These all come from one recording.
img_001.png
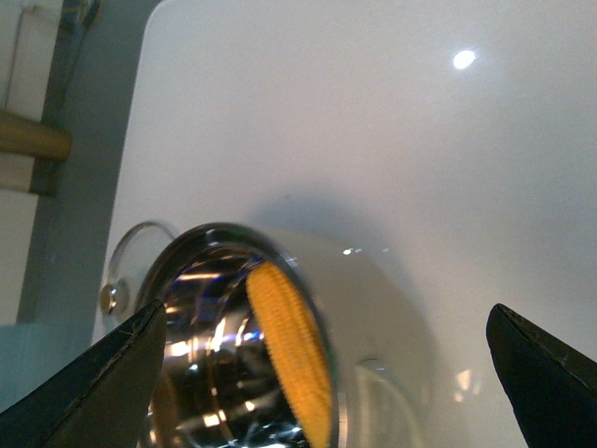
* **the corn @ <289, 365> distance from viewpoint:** 0.295 metres.
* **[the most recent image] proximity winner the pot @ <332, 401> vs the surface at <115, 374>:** The surface at <115, 374>.
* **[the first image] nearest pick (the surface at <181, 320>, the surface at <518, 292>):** The surface at <518, 292>.
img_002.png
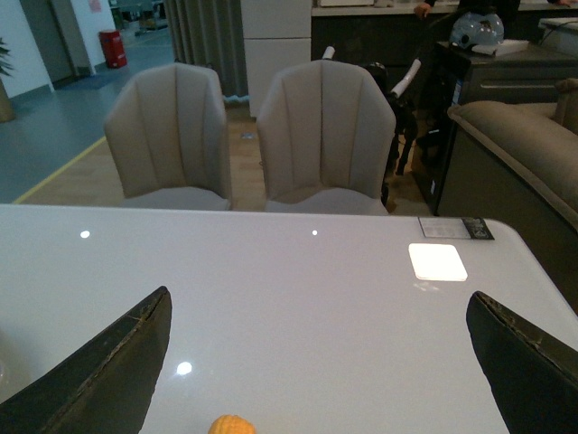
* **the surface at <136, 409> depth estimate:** 0.080 metres.
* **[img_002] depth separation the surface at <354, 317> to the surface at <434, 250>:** 0.134 metres.
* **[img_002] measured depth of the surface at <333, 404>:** 0.436 metres.
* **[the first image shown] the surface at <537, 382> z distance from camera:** 0.083 metres.
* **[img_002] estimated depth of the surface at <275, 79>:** 1.063 metres.
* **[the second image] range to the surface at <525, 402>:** 0.080 metres.
